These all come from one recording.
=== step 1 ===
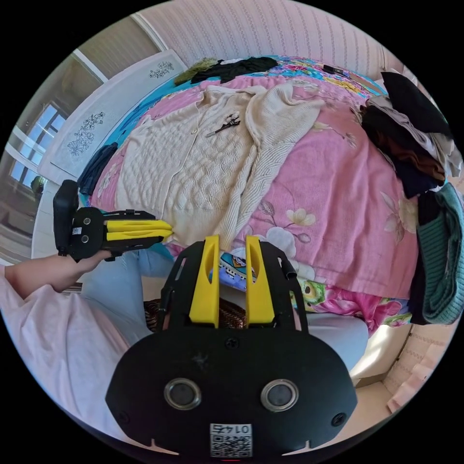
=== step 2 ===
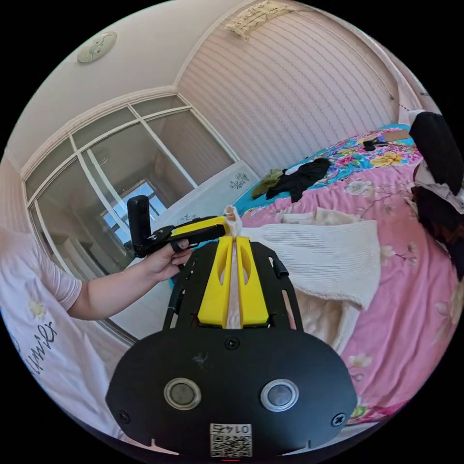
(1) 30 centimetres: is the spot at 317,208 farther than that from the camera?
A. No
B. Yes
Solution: B. Yes
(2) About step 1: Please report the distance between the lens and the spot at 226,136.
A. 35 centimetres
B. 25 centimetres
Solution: B. 25 centimetres
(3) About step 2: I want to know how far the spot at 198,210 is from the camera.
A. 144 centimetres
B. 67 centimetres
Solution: A. 144 centimetres
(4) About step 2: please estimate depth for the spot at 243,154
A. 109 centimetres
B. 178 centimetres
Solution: B. 178 centimetres
